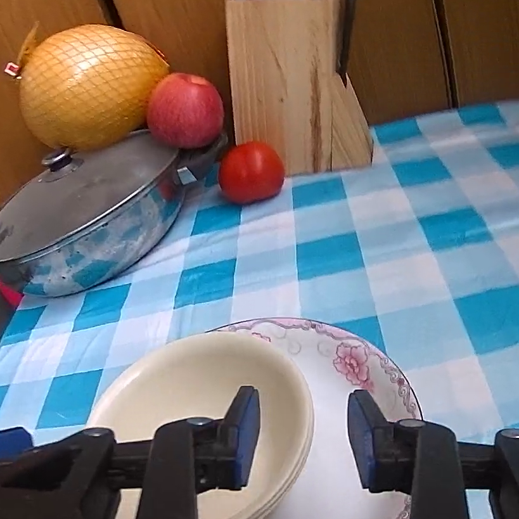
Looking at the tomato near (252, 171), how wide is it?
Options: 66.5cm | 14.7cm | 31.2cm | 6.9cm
6.9cm
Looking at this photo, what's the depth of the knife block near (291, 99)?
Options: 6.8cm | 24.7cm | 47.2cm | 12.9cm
47.2cm
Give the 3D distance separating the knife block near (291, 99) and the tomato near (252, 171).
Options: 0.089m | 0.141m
0.089m
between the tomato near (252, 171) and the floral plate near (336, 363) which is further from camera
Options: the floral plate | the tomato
the tomato
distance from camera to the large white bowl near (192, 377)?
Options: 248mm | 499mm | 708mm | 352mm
248mm
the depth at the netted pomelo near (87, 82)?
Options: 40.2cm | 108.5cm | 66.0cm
40.2cm
